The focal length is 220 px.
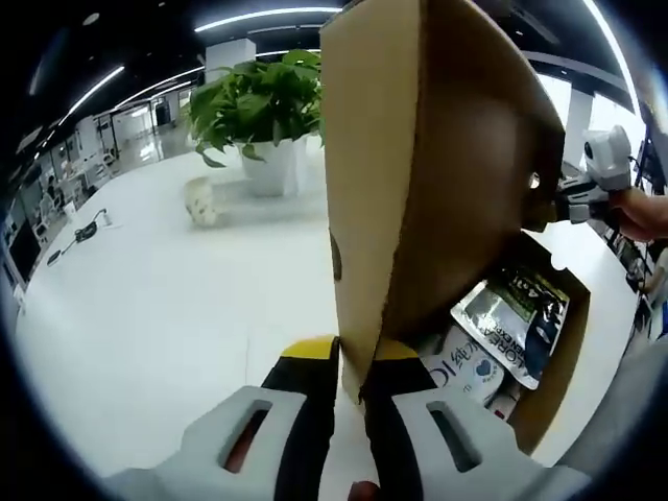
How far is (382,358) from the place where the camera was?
0.282 ft

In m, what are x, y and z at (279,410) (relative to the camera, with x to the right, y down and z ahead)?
(-0.020, 0.051, 0.051)

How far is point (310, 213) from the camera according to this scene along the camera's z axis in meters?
0.410

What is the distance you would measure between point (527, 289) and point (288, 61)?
0.480 m

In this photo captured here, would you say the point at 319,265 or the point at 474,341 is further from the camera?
the point at 319,265

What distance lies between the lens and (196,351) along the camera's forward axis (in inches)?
7.44

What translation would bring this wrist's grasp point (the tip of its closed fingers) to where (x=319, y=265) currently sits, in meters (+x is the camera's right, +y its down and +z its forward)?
(-0.030, -0.019, 0.183)

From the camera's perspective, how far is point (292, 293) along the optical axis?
26.7cm

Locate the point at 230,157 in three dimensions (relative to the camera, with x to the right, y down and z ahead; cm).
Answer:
(-42.4, -32.0, 70.8)

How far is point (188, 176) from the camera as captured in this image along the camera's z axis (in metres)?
0.581

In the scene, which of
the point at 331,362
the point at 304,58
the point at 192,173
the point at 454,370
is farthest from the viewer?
the point at 192,173

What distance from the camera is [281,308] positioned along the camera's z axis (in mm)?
249

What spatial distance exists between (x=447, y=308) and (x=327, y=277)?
0.530 ft

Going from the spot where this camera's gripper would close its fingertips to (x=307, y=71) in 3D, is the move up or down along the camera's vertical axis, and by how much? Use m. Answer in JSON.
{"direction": "up", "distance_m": 0.298}

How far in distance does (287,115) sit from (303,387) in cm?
39.1

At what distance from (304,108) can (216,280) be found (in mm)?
331

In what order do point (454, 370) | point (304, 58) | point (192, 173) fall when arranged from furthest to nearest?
point (192, 173) > point (304, 58) > point (454, 370)

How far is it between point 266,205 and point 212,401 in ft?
1.204

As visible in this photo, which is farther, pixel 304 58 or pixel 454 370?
pixel 304 58

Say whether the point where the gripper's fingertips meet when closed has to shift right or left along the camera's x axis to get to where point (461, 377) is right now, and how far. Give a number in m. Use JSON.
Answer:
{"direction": "right", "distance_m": 0.095}

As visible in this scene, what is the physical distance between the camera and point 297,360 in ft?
0.274

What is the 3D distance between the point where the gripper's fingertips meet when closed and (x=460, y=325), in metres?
0.115

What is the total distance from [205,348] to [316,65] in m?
0.434

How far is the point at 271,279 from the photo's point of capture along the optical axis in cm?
28.3

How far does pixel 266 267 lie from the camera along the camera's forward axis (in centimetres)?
29.9

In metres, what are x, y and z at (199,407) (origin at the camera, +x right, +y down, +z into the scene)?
(-0.145, 0.166, 0.140)
